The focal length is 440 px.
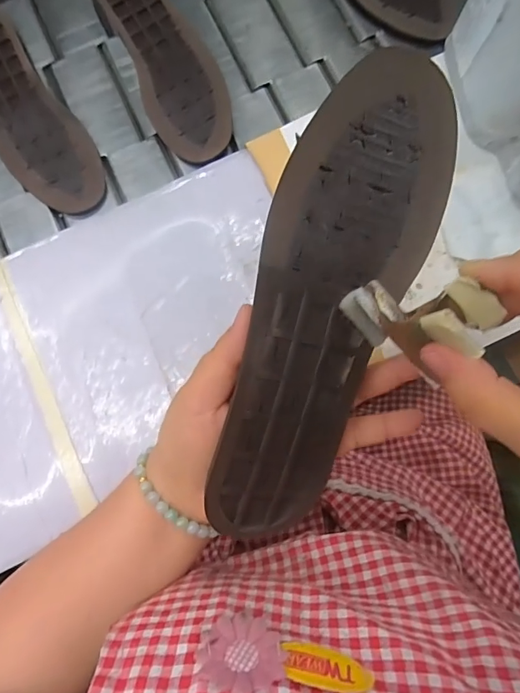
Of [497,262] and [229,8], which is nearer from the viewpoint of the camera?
[497,262]

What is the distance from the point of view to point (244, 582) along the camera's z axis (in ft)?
0.789

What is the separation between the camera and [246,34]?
0.476m

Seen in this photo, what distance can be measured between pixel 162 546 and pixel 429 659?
145 millimetres

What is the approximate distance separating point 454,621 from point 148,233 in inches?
13.97

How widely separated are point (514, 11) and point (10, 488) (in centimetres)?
53.0

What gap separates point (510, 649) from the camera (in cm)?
20.1

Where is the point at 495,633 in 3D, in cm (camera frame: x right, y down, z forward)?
(11.2, 13.6, 20.7)

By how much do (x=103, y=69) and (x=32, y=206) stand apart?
172mm

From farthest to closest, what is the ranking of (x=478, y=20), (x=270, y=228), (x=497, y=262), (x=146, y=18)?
1. (x=146, y=18)
2. (x=478, y=20)
3. (x=270, y=228)
4. (x=497, y=262)

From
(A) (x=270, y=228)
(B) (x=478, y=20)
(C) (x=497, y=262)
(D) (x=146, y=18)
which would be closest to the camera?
(C) (x=497, y=262)

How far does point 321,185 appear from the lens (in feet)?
0.712

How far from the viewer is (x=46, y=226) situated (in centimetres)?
44.5

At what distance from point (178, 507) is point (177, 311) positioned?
0.181 metres

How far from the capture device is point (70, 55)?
47.6 centimetres

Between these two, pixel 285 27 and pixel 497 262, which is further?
pixel 285 27

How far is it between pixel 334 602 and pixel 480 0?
0.441 metres

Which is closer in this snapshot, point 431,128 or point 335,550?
point 431,128

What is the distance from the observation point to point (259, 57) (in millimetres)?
470

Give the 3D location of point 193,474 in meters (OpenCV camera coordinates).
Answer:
(-0.034, 0.067, 0.227)

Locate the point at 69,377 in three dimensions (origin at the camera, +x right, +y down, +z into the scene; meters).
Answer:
(-0.161, 0.027, 0.369)

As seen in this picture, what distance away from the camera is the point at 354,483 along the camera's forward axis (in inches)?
15.41

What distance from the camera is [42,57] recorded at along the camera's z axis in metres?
0.471
